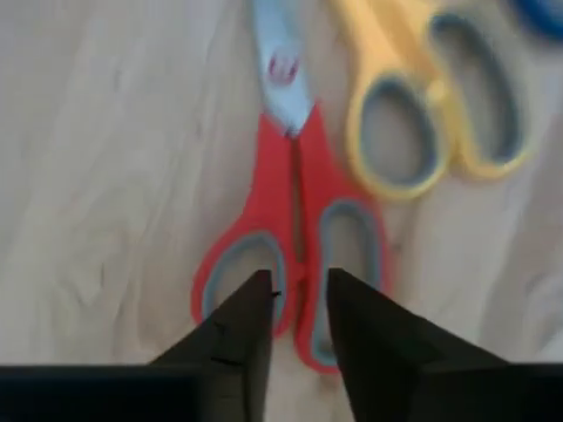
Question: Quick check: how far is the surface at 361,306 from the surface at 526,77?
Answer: 0.14 meters

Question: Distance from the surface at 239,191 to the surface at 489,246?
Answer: 0.11 meters

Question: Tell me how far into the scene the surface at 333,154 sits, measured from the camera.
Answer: 0.14 meters

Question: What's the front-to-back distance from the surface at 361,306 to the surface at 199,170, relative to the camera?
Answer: 0.07 meters

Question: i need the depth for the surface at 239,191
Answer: 0.15 meters

